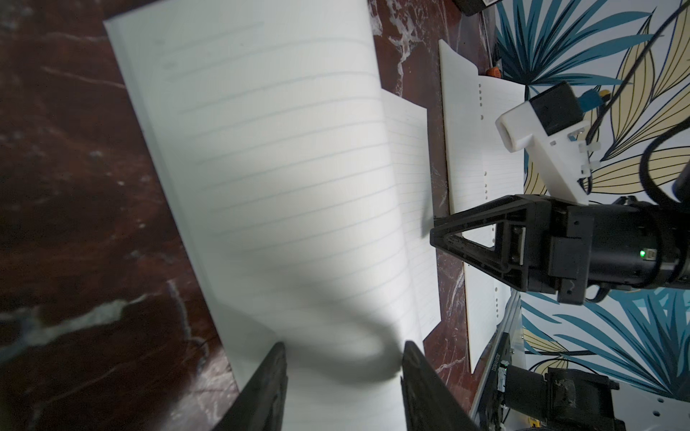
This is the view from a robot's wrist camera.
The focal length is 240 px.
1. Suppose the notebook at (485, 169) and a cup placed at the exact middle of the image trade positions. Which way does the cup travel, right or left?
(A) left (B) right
B
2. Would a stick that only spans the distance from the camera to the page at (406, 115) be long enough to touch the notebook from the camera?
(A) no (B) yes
A
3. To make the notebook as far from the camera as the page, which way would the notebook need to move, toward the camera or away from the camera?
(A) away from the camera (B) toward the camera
B
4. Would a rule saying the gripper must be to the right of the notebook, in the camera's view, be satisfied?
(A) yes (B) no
B
